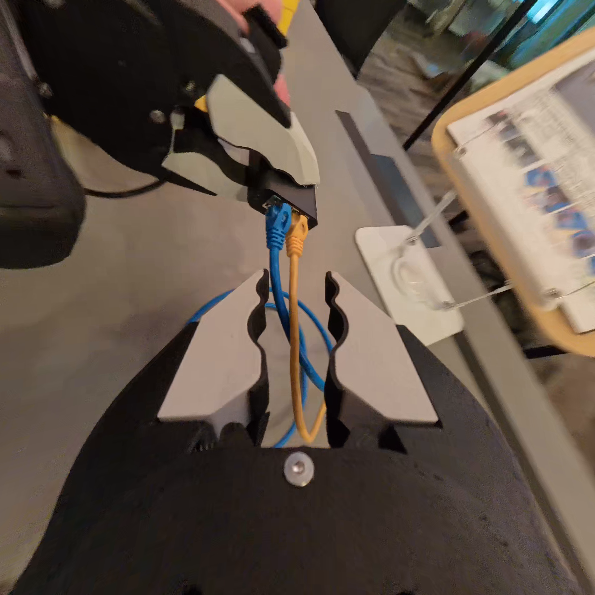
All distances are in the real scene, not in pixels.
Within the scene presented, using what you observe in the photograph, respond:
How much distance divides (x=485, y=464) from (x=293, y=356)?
9.5 centimetres

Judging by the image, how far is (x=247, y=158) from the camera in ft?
1.330

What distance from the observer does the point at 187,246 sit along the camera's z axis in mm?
302

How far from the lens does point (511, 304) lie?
1888 millimetres

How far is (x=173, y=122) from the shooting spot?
0.147 metres

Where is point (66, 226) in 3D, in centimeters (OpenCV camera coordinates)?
(-6.5, -2.0, 7.1)

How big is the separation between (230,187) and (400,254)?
1.238 feet

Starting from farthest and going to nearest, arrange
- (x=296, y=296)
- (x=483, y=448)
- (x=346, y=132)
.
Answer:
1. (x=346, y=132)
2. (x=296, y=296)
3. (x=483, y=448)

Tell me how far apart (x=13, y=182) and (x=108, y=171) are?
30.8 centimetres

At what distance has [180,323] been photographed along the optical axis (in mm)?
265

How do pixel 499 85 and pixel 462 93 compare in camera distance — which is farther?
pixel 462 93

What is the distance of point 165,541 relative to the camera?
0.133 feet

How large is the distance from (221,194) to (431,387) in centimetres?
17.2

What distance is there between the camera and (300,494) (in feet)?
0.151

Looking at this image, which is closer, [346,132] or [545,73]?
[545,73]

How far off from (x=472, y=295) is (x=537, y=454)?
0.935 feet

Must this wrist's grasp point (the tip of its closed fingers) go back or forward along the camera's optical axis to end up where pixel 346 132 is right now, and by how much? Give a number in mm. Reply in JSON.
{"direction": "forward", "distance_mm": 418}

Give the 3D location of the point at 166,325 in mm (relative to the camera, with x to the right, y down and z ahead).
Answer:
(-135, 29, 258)

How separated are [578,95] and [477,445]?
1.468 ft

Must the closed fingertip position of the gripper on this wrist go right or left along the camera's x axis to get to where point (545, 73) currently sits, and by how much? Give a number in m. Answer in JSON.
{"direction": "right", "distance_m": 0.299}

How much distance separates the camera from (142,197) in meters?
0.303

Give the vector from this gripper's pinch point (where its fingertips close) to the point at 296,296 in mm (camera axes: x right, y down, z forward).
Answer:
(-1, 14, -6)

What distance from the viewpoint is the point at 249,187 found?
167 mm

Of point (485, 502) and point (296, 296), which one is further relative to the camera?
point (296, 296)

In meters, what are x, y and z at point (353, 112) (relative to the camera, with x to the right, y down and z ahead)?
(0.140, -0.463, 0.623)

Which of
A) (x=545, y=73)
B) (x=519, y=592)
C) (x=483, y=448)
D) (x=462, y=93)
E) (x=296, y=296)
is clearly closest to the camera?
(x=519, y=592)

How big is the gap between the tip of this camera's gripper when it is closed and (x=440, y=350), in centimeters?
36.6
